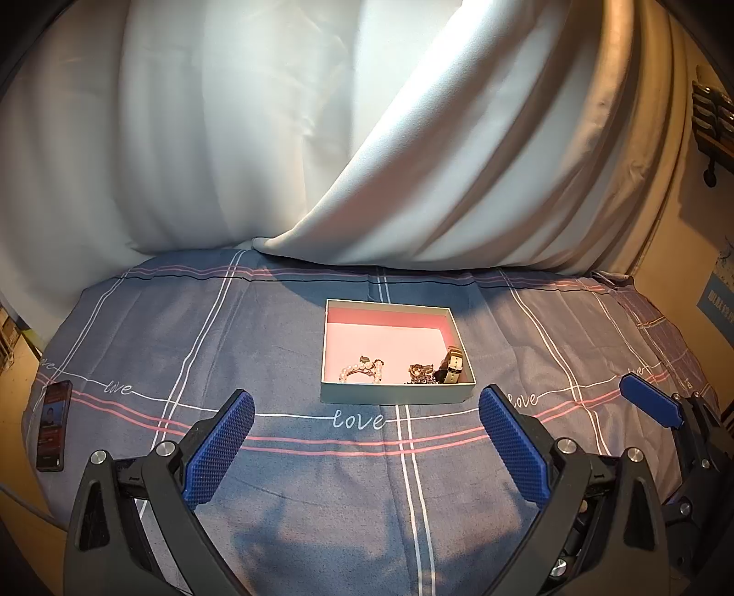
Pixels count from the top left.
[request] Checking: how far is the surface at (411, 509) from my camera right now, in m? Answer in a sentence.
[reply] The camera sees the surface at (411, 509) at a depth of 0.241 metres.
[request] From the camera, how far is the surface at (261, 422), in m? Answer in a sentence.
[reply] The range from the camera to the surface at (261, 422) is 0.303 metres.
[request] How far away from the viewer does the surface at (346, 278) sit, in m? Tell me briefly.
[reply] The surface at (346, 278) is at a depth of 0.545 metres.
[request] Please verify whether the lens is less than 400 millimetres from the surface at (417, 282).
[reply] no
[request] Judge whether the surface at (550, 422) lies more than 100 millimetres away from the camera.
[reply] yes
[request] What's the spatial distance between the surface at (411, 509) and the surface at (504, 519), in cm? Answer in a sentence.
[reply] In the real scene, the surface at (411, 509) and the surface at (504, 519) are separated by 11.2 centimetres, point to point.
